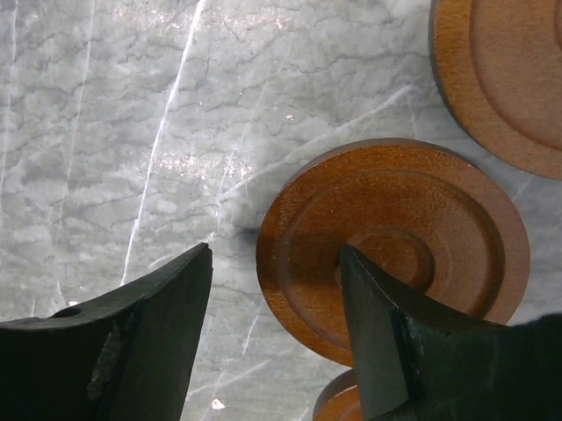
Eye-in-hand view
I'm wondering how far point (17, 32) is from point (438, 324). Measure in cm. Estimated: 19.3 cm.
Which sits closer to the camera, point (538, 65) or point (111, 38), in this frame? Going with point (538, 65).
What's the depth to point (349, 44)? Measure in cm. Roughly 12.5 cm.
Where along the depth axis is point (505, 302), counting from the camera? Measure in cm. About 14.1 cm from the camera.
Which sits further from the lens, point (17, 32) or point (438, 324)? Point (17, 32), it's more distant.
i need the depth for point (86, 119)
Measure in cm. Point (86, 119) sits about 15.7 cm away.
